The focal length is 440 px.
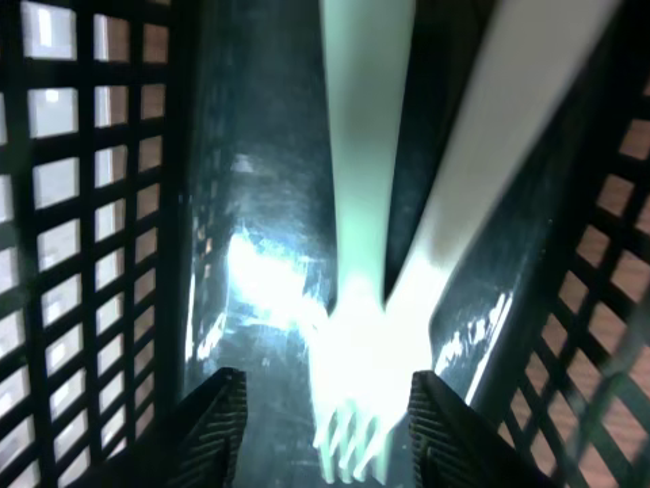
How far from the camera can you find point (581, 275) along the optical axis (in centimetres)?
10.2

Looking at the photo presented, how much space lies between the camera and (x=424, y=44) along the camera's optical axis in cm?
10.7

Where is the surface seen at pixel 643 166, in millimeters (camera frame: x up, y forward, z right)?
(16, 87, 64)

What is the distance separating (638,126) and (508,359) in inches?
2.77

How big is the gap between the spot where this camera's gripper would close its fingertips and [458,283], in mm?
56

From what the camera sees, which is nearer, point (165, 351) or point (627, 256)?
point (627, 256)

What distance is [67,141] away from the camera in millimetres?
77

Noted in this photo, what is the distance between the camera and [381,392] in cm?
14.3

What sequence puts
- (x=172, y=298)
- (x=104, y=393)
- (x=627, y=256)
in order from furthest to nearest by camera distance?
(x=172, y=298) → (x=104, y=393) → (x=627, y=256)

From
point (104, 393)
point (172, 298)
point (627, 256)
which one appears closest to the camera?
point (627, 256)

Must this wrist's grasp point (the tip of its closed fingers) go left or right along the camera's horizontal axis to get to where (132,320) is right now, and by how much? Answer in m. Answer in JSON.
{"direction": "left", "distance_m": 0.051}

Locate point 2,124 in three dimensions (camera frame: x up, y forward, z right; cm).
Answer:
(1.8, 6.3, -4.7)

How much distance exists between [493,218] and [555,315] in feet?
0.096

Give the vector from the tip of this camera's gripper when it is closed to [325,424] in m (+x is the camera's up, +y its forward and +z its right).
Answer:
(-0.028, 0.057, 0.000)

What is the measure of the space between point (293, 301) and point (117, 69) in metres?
0.079

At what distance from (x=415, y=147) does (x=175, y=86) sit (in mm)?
62

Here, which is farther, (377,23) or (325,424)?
(325,424)

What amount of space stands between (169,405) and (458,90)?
0.135 meters

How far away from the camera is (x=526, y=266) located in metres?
0.123

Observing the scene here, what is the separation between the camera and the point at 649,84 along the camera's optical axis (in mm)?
89

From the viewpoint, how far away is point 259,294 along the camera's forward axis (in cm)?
13.7

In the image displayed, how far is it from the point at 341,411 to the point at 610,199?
0.102m

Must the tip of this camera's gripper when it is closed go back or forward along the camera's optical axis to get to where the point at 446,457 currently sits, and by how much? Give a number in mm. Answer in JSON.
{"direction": "back", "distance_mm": 25}

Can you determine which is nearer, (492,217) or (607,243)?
(607,243)

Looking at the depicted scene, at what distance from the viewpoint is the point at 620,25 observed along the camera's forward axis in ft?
0.321

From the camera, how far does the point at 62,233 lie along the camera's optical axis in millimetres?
82

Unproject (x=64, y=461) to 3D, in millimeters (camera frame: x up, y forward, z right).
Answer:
(-50, 100, -60)
